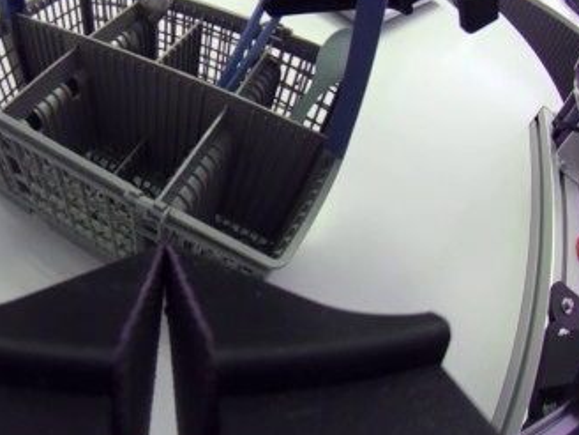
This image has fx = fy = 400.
<question>Would point column 258, row 211 be more than 590mm from the camera in this shot?
a) No b) Yes</question>
<answer>a</answer>
<question>Which one is closer to the lens, point column 463, row 338 or point column 89, row 213, in this image?
a) point column 463, row 338 b) point column 89, row 213</question>
<answer>b</answer>
<question>What's the distance from my viewpoint to point column 366, row 121?
a) 275mm b) 163mm c) 466mm d) 789mm</question>
<answer>c</answer>
<question>Camera distance of point column 482, row 225?
a) 449mm b) 634mm</question>
<answer>a</answer>
<question>How much is the distance from point column 366, row 117 to point column 258, row 211?
a) 1121mm b) 652mm c) 380mm d) 221mm</question>
<answer>d</answer>
